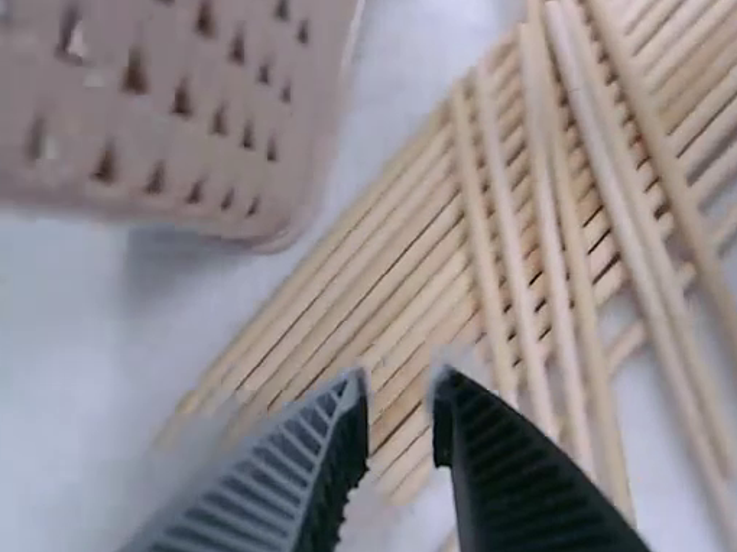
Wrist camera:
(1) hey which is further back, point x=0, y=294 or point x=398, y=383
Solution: point x=0, y=294
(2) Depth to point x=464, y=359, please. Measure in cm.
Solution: 18.9
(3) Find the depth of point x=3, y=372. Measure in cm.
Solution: 22.2
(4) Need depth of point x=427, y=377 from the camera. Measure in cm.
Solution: 18.9
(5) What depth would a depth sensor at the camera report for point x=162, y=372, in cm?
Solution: 20.7
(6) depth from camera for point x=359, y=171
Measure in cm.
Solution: 19.7
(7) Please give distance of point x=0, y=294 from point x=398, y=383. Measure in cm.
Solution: 13.5
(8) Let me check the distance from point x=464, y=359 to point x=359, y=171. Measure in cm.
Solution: 6.4
